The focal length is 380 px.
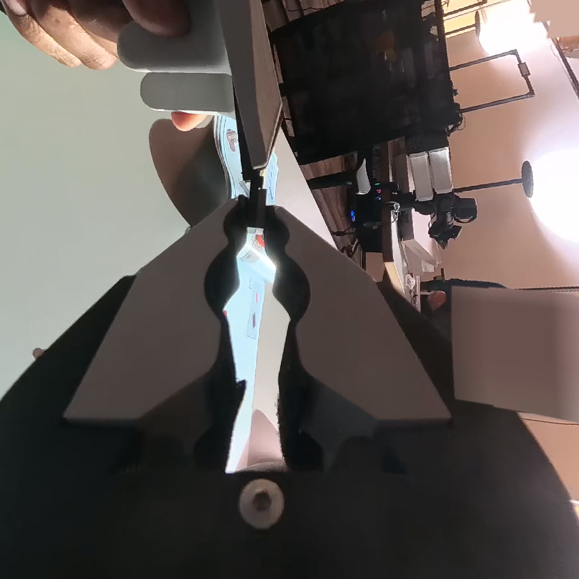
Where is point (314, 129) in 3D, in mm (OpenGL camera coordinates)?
(81, 578, -1307)

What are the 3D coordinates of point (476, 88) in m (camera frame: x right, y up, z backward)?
(2.241, 2.461, -4.528)

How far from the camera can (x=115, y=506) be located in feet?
0.172

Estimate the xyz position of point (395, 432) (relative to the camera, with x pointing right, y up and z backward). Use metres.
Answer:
(0.017, -0.023, -0.069)

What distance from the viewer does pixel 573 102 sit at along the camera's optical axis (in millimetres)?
4670

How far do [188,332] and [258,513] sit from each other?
36mm

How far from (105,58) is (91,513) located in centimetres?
20.0

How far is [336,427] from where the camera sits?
7.3cm

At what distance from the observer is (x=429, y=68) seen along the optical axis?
1.197 metres

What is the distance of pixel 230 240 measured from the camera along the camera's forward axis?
0.358 feet

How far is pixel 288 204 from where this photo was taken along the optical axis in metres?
0.498

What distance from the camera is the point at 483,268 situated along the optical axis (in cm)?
424.1

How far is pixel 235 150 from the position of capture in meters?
0.369

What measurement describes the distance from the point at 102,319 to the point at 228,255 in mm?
36

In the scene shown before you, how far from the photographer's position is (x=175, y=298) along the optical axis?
88 mm
